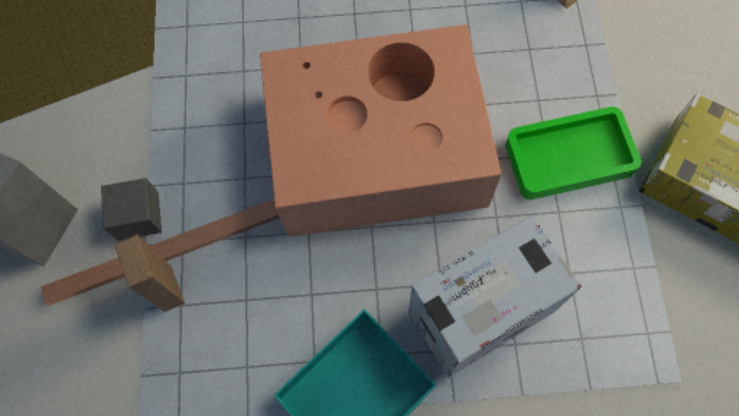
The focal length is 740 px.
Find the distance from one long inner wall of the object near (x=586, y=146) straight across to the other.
49 mm

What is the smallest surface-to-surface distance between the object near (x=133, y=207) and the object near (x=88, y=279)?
10 mm

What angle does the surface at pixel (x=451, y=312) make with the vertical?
90 degrees

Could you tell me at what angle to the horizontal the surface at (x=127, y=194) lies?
0 degrees

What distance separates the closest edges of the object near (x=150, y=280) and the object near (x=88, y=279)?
6 mm

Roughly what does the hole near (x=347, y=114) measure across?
33 mm

